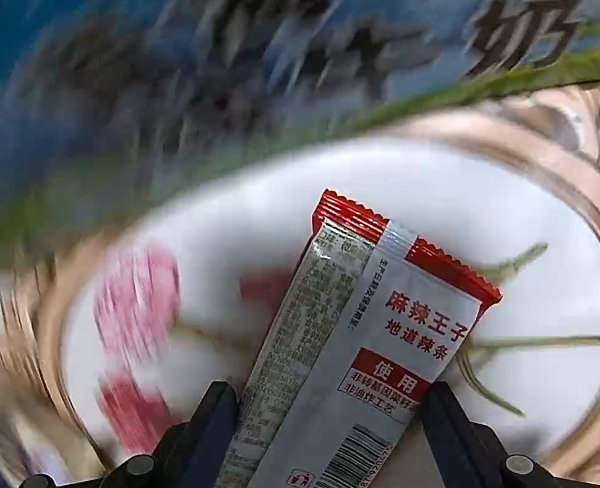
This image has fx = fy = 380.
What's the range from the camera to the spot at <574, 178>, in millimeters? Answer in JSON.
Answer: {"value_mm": 94}
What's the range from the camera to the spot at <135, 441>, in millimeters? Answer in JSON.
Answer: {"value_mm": 128}
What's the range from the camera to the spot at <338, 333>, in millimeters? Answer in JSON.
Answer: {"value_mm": 104}
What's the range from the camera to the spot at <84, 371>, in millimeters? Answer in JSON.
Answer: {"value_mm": 134}
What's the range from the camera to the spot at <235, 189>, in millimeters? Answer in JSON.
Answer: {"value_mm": 119}
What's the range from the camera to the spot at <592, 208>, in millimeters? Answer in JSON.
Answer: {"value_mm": 93}
